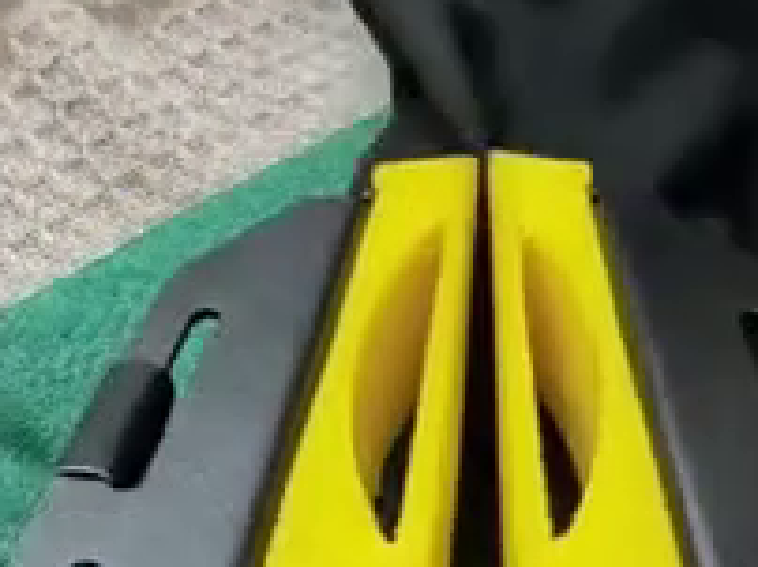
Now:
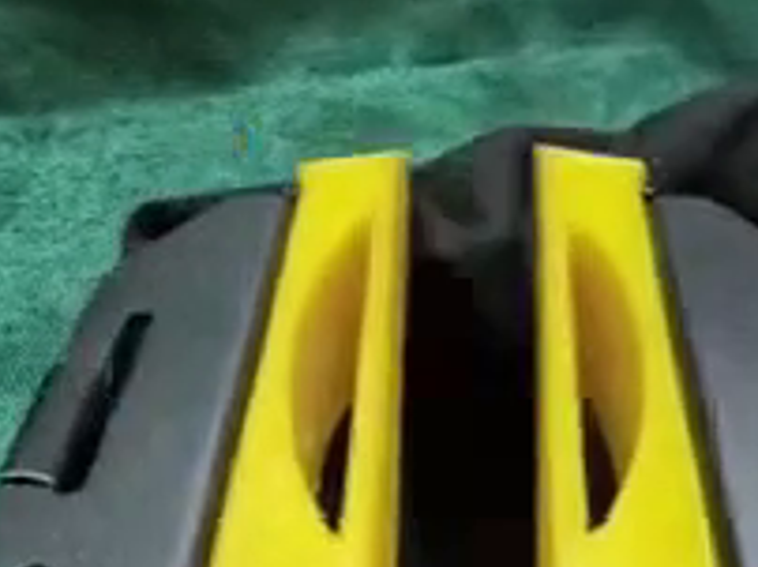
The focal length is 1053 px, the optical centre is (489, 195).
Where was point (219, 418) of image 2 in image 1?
moved
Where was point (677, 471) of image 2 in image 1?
moved
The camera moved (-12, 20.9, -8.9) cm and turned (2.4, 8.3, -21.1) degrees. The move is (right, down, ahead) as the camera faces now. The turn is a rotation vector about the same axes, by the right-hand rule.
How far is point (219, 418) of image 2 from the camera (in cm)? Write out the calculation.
Match in image 1: it moved, so can't triangulate
Depth by eye ≈ 8.7 cm
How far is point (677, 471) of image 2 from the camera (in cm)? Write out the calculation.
Match in image 1: it moved, so can't triangulate
Depth by eye ≈ 8.5 cm
